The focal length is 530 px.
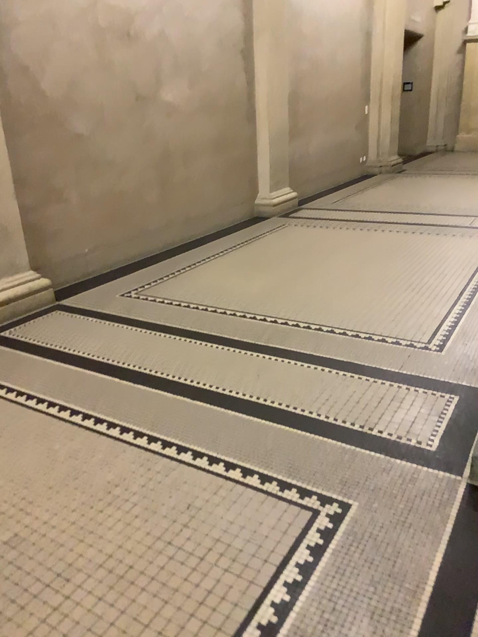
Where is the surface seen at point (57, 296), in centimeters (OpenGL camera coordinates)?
(-142, 12, -415)

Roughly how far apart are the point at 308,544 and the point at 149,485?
64 cm

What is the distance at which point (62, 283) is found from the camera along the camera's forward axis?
442 cm

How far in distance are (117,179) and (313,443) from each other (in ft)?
11.2

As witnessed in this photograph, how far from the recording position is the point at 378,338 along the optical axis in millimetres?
3111

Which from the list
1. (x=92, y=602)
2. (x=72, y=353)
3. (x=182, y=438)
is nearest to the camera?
(x=92, y=602)

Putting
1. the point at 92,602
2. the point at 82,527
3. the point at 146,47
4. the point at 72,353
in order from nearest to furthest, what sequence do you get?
the point at 92,602 → the point at 82,527 → the point at 72,353 → the point at 146,47

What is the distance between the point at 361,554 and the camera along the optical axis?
5.36 feet

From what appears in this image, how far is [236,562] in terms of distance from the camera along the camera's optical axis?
1.62m

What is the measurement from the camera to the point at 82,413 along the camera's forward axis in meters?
2.50

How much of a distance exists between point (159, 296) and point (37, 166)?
1339 millimetres

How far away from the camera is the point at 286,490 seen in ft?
6.28

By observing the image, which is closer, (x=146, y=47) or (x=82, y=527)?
(x=82, y=527)

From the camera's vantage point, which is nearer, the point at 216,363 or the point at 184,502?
the point at 184,502

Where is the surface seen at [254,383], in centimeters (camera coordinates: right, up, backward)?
(8, -36, -268)

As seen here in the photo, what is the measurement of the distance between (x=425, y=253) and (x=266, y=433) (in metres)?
3.08

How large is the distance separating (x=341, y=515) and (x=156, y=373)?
53.4 inches

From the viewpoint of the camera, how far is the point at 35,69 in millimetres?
3854

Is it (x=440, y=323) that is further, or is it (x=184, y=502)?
(x=440, y=323)

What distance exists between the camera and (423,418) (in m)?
2.31

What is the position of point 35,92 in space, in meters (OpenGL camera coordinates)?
(-1.49, 1.61, -3.88)

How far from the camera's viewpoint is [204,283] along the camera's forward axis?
4246mm

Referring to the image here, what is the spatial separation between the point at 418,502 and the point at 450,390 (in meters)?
0.83
